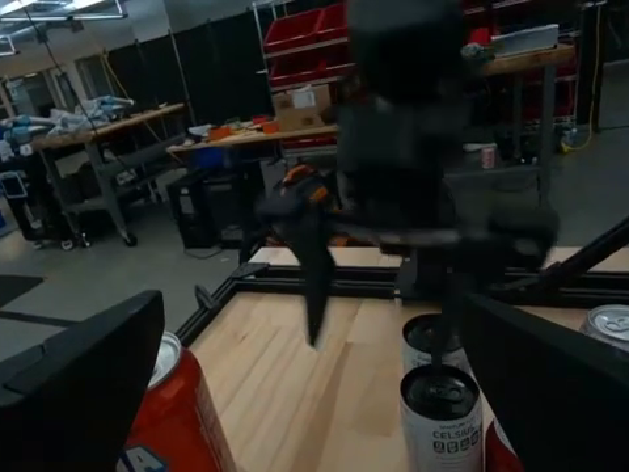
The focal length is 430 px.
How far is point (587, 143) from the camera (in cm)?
360.4
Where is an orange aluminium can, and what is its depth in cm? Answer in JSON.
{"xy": [176, 441], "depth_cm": 20.9}
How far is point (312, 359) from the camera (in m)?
0.604
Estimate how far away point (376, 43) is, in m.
0.240
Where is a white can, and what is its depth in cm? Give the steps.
Pixel: (440, 392)
Endpoints: (401, 418), (481, 418)
Size in pixels = 481 - 401 = 80 px
True size: about 5.4 cm
Depth = focal length * true size / size in pixels = 430 * 5.4 / 80 = 29.0 cm
